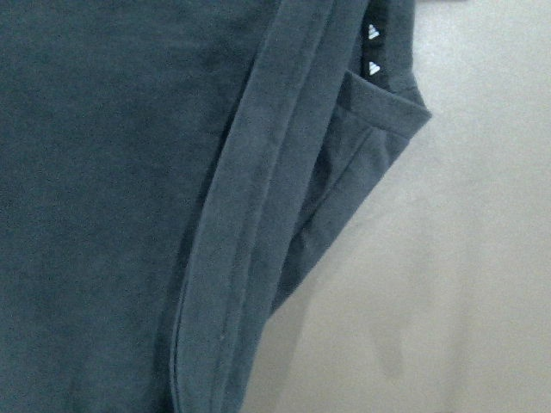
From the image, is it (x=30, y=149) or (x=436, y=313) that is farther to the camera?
(x=436, y=313)

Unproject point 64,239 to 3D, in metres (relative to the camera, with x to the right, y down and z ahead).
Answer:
(-0.081, 0.013, 0.153)

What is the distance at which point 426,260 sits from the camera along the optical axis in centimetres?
18.1

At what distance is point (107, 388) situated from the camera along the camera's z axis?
149 millimetres

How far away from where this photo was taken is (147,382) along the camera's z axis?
15.2cm

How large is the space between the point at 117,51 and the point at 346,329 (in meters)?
0.151

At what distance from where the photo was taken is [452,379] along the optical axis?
0.576 ft

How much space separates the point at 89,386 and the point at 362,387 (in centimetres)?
10.8

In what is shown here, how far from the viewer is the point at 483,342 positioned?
18.0 centimetres

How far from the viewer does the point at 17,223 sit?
5.90 inches

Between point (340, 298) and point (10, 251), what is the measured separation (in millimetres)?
131

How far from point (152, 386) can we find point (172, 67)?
0.128 metres

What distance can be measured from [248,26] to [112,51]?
0.058 meters

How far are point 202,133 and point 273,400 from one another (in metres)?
0.113

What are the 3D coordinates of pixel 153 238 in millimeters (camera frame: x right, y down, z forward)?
(-49, 13, 158)

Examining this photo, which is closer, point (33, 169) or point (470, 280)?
point (33, 169)

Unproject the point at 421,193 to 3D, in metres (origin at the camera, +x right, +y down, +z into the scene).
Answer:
(0.068, -0.006, 0.186)

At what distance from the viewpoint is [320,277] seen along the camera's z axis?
17.2 cm

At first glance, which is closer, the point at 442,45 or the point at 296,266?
the point at 296,266

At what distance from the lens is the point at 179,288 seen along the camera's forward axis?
157 millimetres

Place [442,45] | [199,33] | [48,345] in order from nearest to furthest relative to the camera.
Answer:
[48,345] < [199,33] < [442,45]

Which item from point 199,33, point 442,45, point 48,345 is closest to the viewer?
point 48,345

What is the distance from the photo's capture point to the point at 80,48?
161 mm
